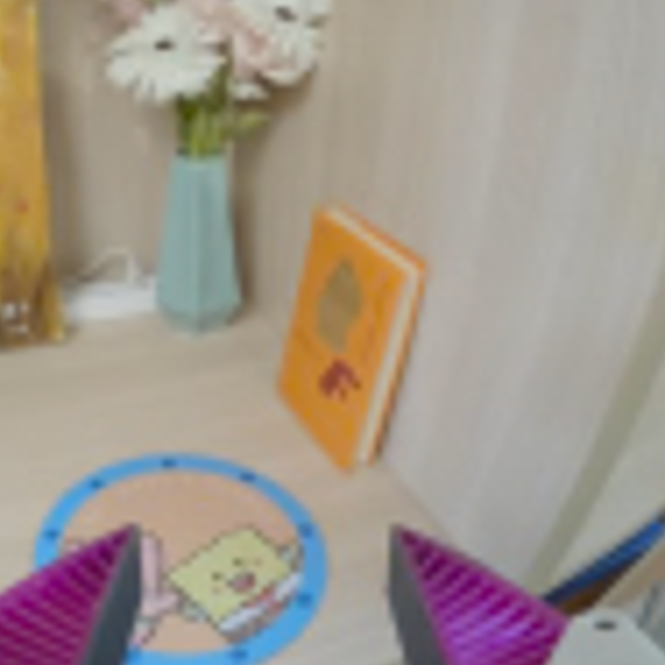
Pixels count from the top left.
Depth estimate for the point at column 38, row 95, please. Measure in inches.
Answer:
The camera is separated from the point at column 38, row 95 by 21.0 in.
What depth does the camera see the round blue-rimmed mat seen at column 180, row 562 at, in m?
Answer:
In this image, the depth of the round blue-rimmed mat seen at column 180, row 562 is roughly 0.423 m.
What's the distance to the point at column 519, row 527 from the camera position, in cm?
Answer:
The estimated depth of the point at column 519, row 527 from the camera is 40.5 cm.
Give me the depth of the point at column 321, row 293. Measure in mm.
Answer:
The z-distance from the camera to the point at column 321, row 293 is 524 mm.
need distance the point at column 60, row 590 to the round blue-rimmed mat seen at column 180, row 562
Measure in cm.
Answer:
The 3D distance between the point at column 60, row 590 and the round blue-rimmed mat seen at column 180, row 562 comes to 33.5 cm.
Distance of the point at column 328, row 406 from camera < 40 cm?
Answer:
No
